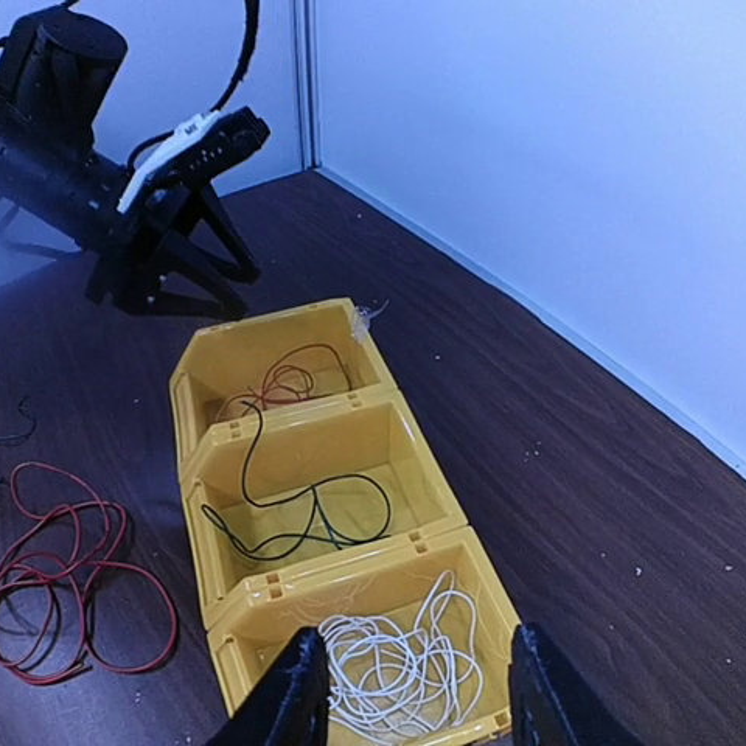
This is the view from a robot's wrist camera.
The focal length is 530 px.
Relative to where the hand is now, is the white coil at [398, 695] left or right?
left

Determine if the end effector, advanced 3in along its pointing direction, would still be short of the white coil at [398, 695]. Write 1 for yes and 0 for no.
1

